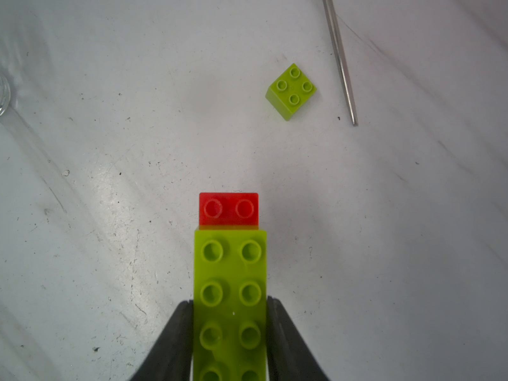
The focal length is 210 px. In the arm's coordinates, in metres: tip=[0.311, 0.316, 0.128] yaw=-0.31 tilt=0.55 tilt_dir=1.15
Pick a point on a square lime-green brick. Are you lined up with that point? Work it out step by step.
Square lime-green brick: at (229, 326)
Where the gripper would land: (230, 312)
Error right in the image ≈ -0.001 m
Error up in the image ≈ 0.000 m
Image right, in the arm's axes = (cos(yaw), sin(yaw)) = (cos(-0.31), sin(-0.31)) = (0.952, -0.305)
Image up, in the arm's axes = (-sin(yaw), cos(yaw)) = (0.305, 0.952)
Move = error right · image right + error up · image up = -0.001 · (0.952, -0.305) + 0.000 · (0.305, 0.952) = (-0.001, 0.000) m
New position = tip + move = (0.311, 0.316) + (-0.001, 0.000) = (0.310, 0.316) m
Distance to move = √((-0.001)² + 0.000²) = 0.001 m
Lined up (within 0.02 m)? 0.001 < 0.02, so yes
